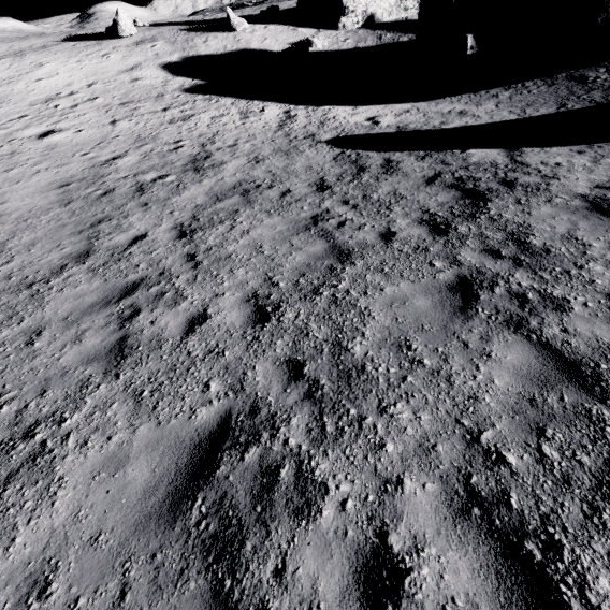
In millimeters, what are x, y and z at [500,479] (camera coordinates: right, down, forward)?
(1685, 1496, 2884)

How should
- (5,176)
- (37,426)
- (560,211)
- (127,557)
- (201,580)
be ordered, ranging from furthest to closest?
1. (5,176)
2. (560,211)
3. (37,426)
4. (127,557)
5. (201,580)

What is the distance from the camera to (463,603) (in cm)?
230

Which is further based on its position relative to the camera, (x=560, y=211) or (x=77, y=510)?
(x=560, y=211)

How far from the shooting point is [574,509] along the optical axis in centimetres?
262

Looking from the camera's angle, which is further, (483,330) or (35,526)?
(483,330)

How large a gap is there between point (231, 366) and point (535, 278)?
183 inches

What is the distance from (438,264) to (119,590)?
5.69m

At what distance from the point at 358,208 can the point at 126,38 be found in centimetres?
3298

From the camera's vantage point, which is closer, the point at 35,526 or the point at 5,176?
the point at 35,526

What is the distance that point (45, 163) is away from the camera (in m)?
13.6

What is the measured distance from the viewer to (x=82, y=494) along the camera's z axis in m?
3.38

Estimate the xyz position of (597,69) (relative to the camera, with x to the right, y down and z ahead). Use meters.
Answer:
(14.64, -11.75, 16.94)

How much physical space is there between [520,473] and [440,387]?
42.0 inches

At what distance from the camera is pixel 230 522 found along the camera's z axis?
2.97m

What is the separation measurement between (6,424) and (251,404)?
3011mm

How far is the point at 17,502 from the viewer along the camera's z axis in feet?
11.2

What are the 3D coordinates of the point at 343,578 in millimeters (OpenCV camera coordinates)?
(289, 2031, 2520)

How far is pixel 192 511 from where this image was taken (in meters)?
3.10

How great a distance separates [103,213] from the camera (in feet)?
32.3

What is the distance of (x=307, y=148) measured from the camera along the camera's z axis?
13.7 m

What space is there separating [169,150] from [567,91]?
17.9 m

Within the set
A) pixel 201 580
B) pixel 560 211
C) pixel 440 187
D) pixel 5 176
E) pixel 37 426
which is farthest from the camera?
pixel 5 176
